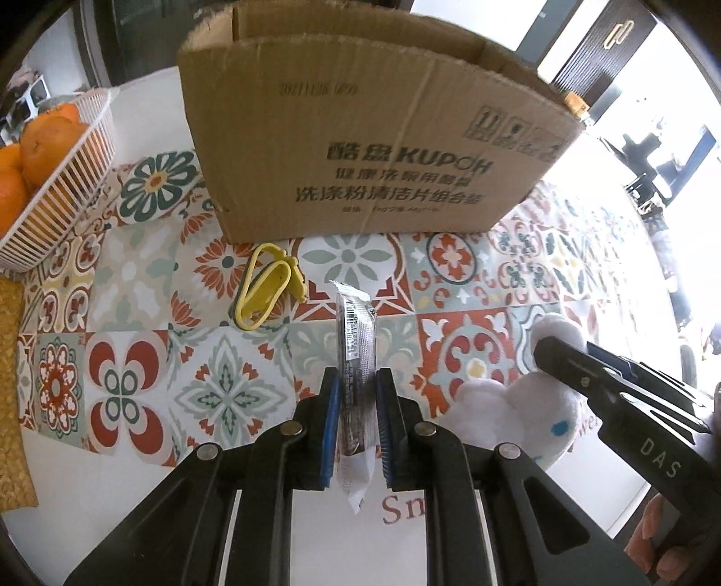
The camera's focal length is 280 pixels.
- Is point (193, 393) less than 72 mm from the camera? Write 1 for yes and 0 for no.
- 0
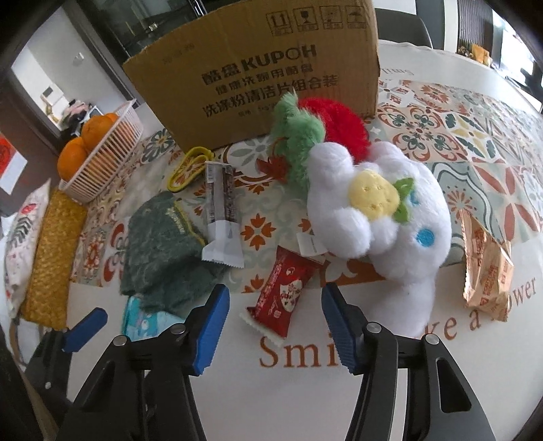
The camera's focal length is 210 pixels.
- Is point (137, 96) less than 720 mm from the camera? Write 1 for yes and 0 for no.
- 0
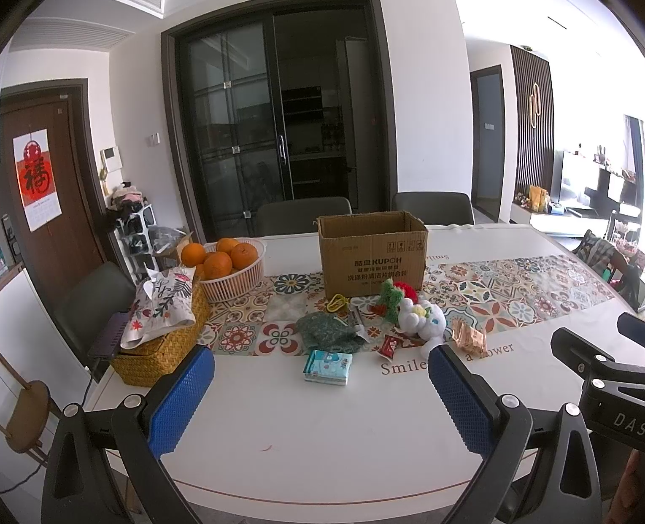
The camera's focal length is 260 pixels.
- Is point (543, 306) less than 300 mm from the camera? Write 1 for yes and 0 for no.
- 0
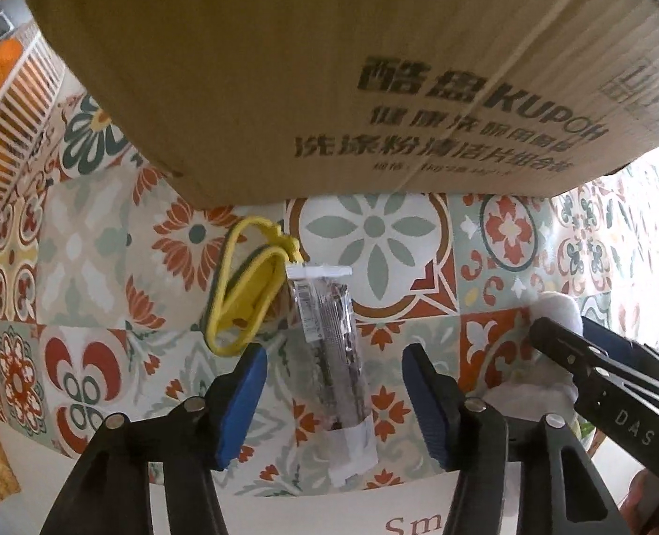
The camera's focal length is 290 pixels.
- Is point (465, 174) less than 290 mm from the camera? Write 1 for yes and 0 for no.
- 1
